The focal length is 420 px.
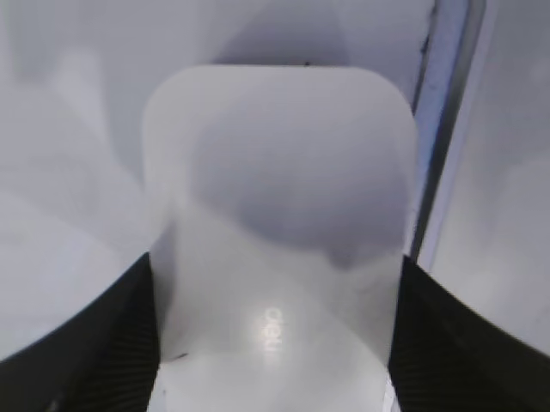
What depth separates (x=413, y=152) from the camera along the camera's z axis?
97mm

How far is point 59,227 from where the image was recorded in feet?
0.429

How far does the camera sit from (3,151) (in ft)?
0.392

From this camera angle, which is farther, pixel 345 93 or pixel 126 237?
pixel 126 237

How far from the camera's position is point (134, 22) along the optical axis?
0.111 meters

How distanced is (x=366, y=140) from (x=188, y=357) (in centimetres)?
7.1

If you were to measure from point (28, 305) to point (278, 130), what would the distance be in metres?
0.107

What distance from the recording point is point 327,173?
97 millimetres

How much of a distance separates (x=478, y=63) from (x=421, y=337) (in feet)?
0.285

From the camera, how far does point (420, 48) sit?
123 millimetres

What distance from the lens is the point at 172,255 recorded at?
10.2 centimetres

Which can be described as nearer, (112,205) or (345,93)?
(345,93)

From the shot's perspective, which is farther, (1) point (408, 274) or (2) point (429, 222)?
(2) point (429, 222)

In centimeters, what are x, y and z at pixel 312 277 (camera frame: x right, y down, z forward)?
(0.9, 2.1, 10.3)

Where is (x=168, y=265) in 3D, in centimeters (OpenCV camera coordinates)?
(-2.7, 1.8, 10.3)

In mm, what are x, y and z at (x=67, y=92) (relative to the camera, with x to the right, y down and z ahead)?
(-57, -27, 115)

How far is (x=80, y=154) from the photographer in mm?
122

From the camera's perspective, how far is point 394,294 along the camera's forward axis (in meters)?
0.104

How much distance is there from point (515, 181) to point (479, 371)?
10.1 centimetres

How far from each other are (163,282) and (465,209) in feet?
0.353

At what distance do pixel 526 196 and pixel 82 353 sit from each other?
0.150m
